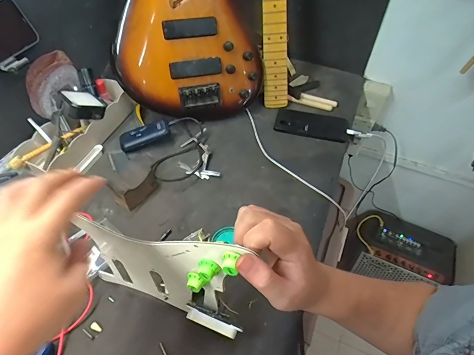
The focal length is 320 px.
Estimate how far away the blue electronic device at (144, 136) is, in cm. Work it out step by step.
Edge pixels: (120, 145), (169, 127)
True size across the line of sight ~ 11.2 cm
Size in pixels = sqrt((169 - 120)**2 + (145 - 127)**2) = 52 px
Distance = focal length * true size / size in pixels = 320 * 11.2 / 52 = 68.9 cm
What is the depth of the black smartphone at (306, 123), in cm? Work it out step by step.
Edge pixels: (275, 119), (346, 131)
True size across the line of sight ~ 16.9 cm
Size in pixels = sqrt((346 - 275)**2 + (131 - 119)**2) = 72 px
Distance = focal length * true size / size in pixels = 320 * 16.9 / 72 = 75.1 cm
